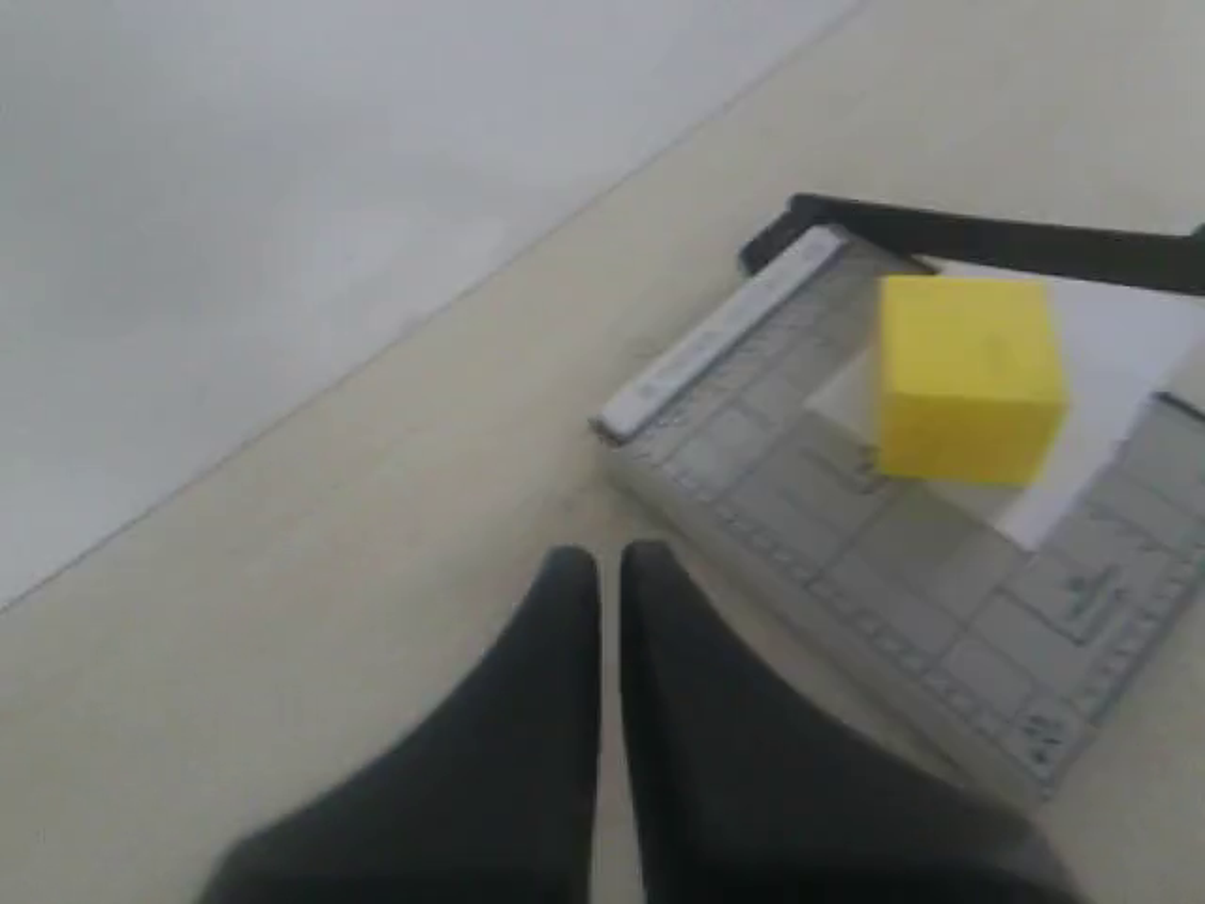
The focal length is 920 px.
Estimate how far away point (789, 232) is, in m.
0.48
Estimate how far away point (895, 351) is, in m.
0.36
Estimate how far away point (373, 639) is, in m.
0.41
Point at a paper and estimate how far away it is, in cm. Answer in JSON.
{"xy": [1123, 338], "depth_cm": 45.0}
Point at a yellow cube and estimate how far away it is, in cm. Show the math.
Position in the image: (972, 405)
Opposite edges: (973, 279), (973, 481)
Size in the image = 481 - 279 = 202 px
True size ≈ 8.2 cm
Distance = focal length * true size / size in the image = 920 * 8.2 / 202 = 37.3 cm
